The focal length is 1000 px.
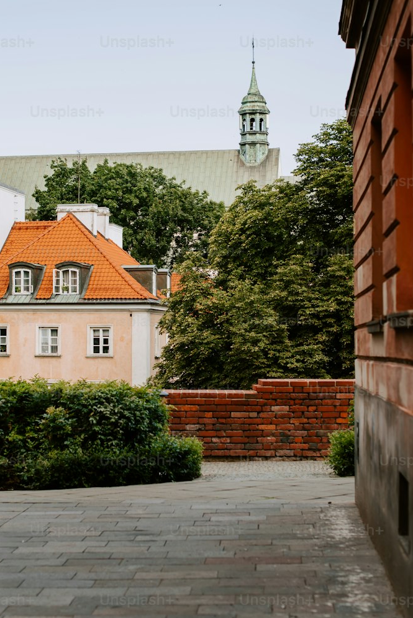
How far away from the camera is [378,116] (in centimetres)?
881

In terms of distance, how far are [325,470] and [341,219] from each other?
22215 millimetres

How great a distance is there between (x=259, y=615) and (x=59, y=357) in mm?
40454

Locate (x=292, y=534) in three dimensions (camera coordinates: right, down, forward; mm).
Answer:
(782, 2049, 9181)

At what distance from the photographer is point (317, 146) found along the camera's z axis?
38096 millimetres

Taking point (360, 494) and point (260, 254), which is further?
point (260, 254)

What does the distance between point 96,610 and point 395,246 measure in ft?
10.7

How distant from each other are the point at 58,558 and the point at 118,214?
1967 inches

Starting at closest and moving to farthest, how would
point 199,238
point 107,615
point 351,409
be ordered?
point 107,615 → point 351,409 → point 199,238

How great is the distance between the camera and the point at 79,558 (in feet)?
26.7

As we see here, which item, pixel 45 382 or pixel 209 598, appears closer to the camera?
pixel 209 598

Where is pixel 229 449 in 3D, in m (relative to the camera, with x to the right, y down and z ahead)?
(0.39, 2.43, 17.39)

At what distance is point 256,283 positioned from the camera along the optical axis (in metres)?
36.2

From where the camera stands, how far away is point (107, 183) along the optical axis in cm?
5742

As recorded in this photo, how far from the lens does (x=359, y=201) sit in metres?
10.4

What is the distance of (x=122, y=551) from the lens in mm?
8396

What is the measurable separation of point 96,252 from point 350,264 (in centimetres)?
1717

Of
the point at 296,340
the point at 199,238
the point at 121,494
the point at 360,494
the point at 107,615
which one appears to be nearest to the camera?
the point at 107,615

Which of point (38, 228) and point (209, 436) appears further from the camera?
point (38, 228)

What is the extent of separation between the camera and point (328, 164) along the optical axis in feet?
124

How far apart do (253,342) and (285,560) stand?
974 inches

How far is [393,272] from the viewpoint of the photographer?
733 centimetres

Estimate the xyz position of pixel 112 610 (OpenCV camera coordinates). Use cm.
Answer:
(-60, 194, 647)
